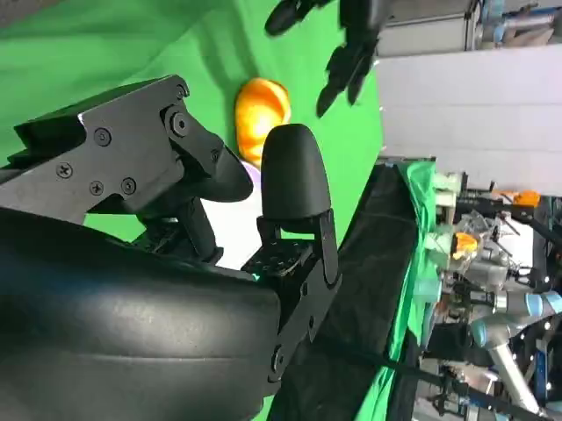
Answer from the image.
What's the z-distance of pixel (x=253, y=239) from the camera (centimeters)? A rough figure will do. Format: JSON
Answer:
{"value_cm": 48}
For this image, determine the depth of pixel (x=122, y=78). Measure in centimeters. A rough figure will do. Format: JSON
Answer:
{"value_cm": 28}
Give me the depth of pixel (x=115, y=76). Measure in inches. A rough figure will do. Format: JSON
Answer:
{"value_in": 11}
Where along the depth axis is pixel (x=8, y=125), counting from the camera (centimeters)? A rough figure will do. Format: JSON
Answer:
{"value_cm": 22}
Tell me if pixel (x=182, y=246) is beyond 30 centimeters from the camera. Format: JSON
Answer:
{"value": false}
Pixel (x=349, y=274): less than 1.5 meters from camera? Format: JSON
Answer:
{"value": true}
